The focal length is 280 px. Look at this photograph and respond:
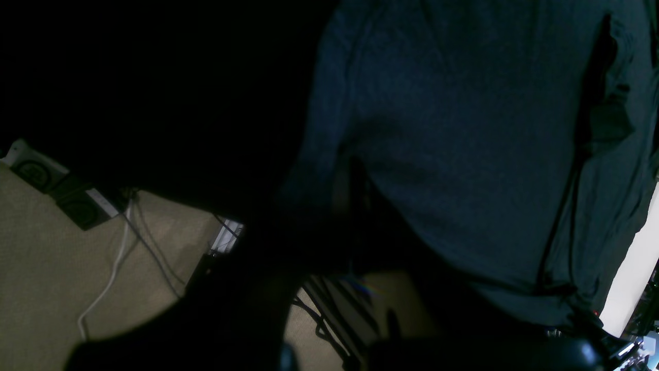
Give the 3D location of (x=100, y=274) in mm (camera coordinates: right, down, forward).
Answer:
(-629, 229, 741)

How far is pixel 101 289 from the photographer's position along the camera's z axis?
0.753 meters

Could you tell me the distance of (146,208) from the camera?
75.0 cm

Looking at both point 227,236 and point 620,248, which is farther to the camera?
point 227,236

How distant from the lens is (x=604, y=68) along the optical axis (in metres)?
0.266

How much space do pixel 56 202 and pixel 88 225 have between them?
8.4cm

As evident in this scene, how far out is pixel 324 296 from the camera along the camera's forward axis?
1.301ft

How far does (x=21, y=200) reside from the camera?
2.015ft

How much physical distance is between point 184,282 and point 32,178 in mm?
448

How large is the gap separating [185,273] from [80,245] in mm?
269

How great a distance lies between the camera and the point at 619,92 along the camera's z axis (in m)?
0.286

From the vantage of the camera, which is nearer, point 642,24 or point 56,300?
point 642,24

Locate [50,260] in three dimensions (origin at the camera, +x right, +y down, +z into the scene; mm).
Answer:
(-704, 178, 679)

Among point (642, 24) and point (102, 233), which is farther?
point (102, 233)

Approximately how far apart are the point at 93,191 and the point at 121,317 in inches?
15.34

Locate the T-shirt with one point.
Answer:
(463, 129)

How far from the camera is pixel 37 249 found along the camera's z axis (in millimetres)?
655

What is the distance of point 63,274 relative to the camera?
0.701 m
